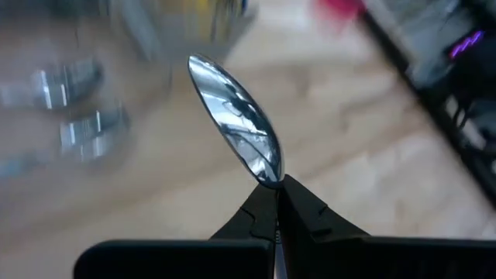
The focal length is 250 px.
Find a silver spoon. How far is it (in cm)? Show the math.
Position in the image: (235, 127)
Opposite edges: (220, 131), (258, 105)
Size in pixels = sqrt((258 - 220)^2 + (131 - 105)^2) = 46 px
Real size: about 1.9 cm
Depth = focal length * real size / size in pixels = 250 * 1.9 / 46 = 10.3 cm
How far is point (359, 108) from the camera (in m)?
0.437
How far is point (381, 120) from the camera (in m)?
0.454
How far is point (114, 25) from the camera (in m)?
0.279
